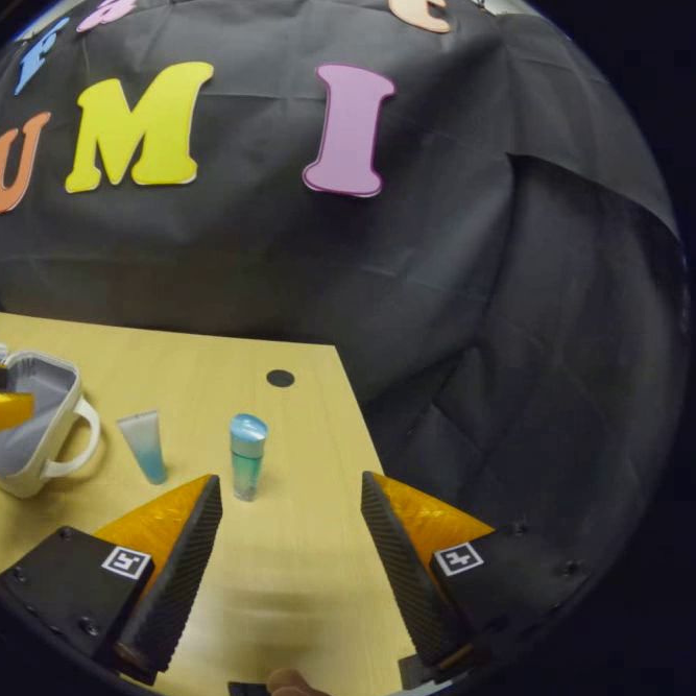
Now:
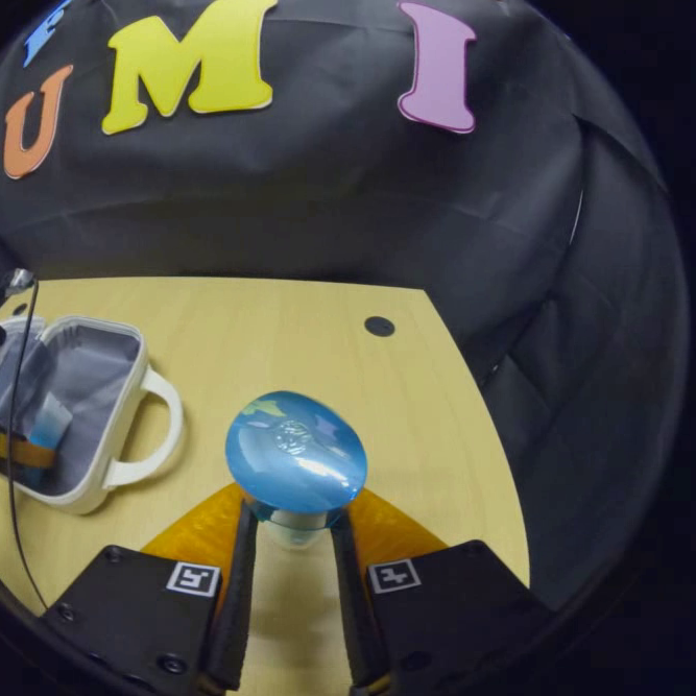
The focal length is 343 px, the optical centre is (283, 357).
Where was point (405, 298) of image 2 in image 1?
[310, 354]
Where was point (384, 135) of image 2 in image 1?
[291, 205]
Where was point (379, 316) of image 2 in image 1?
[281, 369]
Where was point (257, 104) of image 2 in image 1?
[183, 180]
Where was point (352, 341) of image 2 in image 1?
[253, 390]
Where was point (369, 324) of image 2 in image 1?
[271, 376]
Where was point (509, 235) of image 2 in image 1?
[423, 289]
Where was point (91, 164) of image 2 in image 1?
[55, 216]
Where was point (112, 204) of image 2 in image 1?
[65, 258]
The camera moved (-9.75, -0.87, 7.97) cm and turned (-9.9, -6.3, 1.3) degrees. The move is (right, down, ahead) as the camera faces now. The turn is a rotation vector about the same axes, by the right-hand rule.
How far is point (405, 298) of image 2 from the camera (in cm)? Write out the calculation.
In image 1: (310, 354)
Lens distortion: too large to triangulate
Depth by eye ≈ 66.9 cm
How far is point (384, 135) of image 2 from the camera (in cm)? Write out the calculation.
In image 1: (291, 205)
Lens distortion: too large to triangulate
Depth by eye ≈ 46.6 cm
